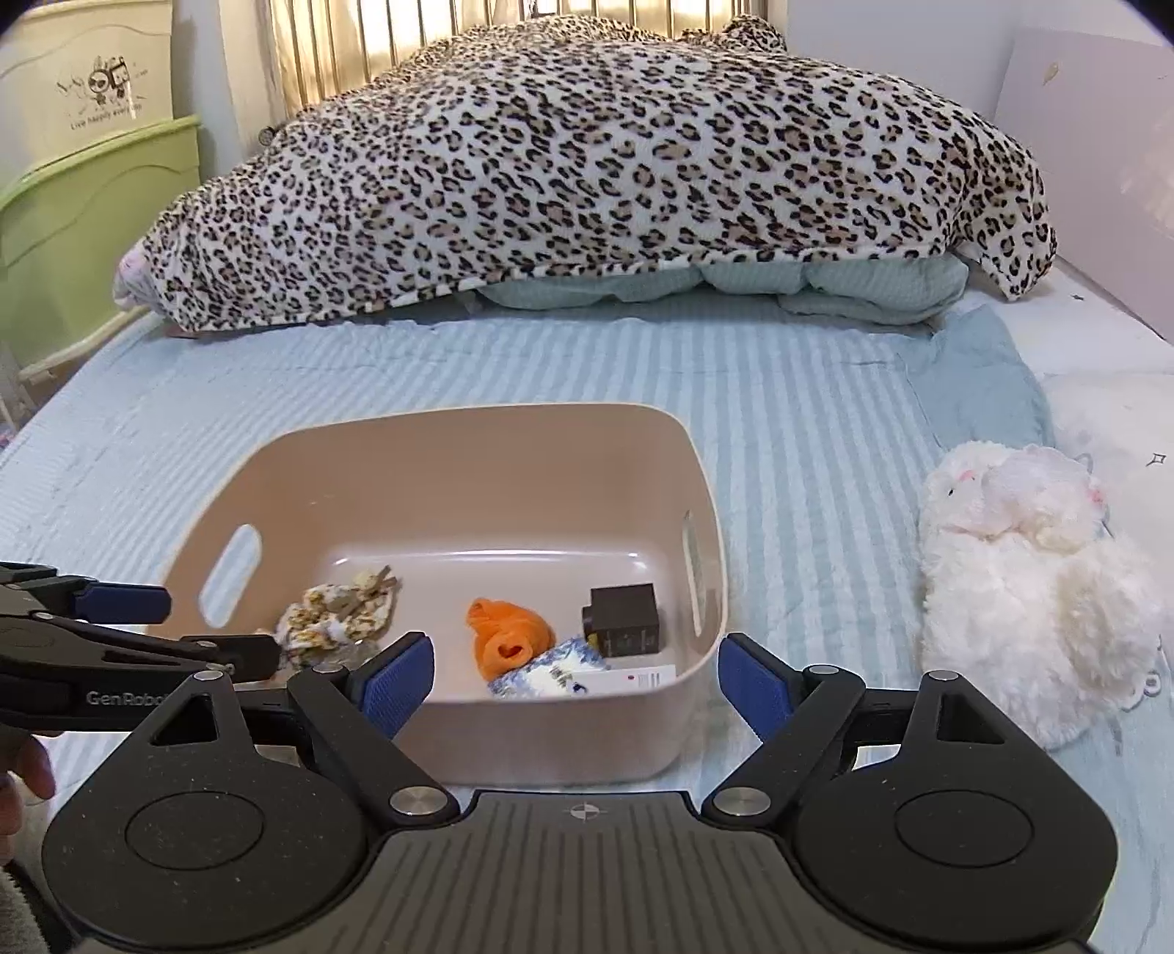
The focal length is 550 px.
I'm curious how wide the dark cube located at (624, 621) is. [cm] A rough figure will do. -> 5 cm
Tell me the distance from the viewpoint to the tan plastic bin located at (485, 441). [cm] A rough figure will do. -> 34 cm
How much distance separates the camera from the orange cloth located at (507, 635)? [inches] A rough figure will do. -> 12 in
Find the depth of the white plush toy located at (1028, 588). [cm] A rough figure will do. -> 23 cm
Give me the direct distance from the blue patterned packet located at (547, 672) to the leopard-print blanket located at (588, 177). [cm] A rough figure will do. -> 53 cm
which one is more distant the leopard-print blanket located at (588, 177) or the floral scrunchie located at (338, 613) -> the leopard-print blanket
